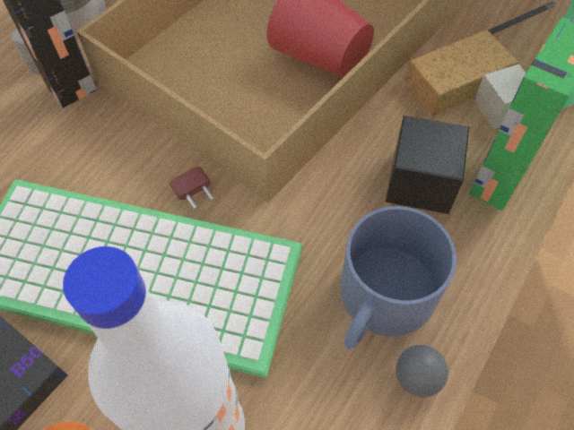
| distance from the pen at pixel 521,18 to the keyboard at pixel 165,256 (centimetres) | 51 |
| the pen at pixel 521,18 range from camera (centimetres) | 74 |
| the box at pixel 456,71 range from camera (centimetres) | 66 |
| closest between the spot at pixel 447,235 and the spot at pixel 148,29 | spot at pixel 447,235 |
